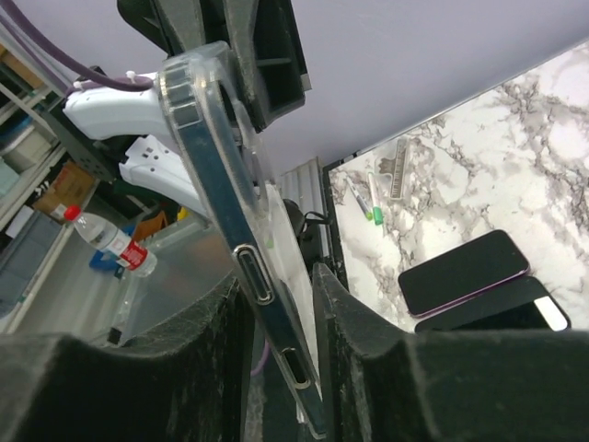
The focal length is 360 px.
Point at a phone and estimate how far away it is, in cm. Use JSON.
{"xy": [488, 261], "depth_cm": 43.1}
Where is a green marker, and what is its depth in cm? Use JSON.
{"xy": [377, 212], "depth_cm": 59.0}
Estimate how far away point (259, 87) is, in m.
0.14
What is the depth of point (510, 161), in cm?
51.6
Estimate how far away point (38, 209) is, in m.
2.01
